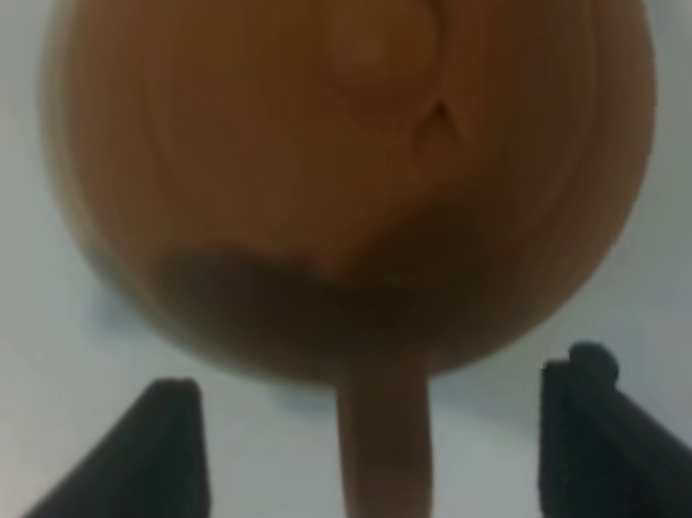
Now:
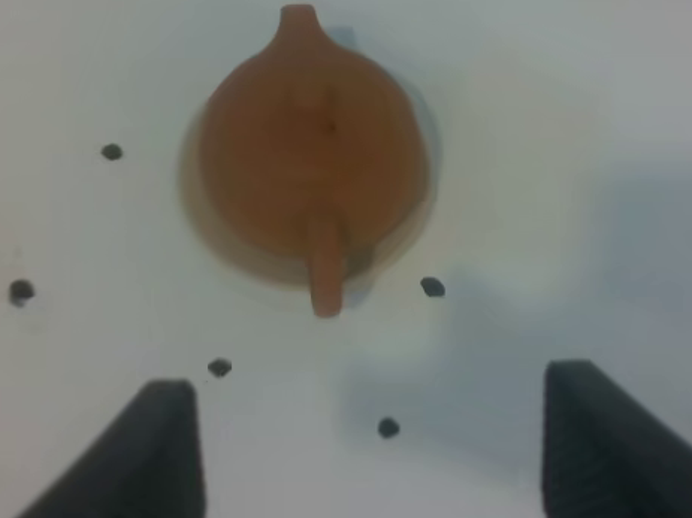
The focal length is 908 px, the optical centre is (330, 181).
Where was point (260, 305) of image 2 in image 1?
[233, 407]
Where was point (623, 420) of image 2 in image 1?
on the gripper
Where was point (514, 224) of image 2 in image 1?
out of view
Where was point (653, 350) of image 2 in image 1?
out of view
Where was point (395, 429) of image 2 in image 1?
out of view
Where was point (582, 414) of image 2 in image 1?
on the gripper
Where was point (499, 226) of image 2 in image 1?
out of view
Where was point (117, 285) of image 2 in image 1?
out of view
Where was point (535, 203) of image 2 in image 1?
out of view
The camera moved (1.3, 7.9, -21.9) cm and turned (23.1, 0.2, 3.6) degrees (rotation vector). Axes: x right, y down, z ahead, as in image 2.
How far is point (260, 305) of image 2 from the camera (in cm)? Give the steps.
Match in image 1: (233, 407)
Lens distortion: small
Without the rotation = (233, 407) rotated by (-23.1, -0.2, -3.6) degrees = (239, 875)
Shift in y = 875 − 305 = 570 px
Pixels from centre = 875 − 181 = 694 px
Depth = (focal length × move down − pixels from centre × move ahead) / shift = (908 × 7.9 − 694 × (-21.9)) / 570 = (7173.2 − (-15198.6)) / 570 = 22371.8 / 570 = 39.2 cm
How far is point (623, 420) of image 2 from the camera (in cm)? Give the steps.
Match in image 1: it moves with the camera, so can't triangulate
Depth by eye ≈ 9.8 cm
